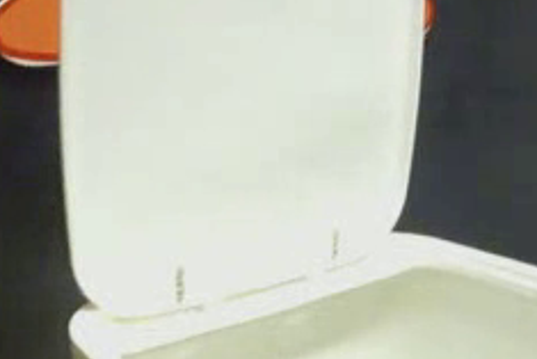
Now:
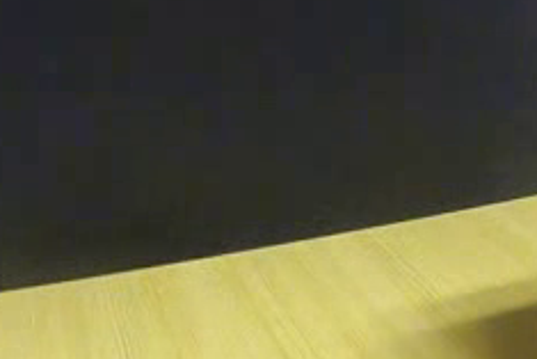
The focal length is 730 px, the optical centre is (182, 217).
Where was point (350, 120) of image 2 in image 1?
out of view
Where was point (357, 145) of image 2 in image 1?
out of view
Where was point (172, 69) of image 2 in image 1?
out of view
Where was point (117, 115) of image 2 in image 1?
out of view
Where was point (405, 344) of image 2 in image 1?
out of view
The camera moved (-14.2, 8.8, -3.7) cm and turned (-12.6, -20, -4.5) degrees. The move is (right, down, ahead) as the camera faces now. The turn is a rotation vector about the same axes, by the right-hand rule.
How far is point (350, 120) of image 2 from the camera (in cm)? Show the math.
Same point in image 1: out of view, so can't triangulate
Estimated depth ≈ 56.9 cm
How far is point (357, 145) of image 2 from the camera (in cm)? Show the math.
Same point in image 1: out of view, so can't triangulate
Estimated depth ≈ 58.3 cm
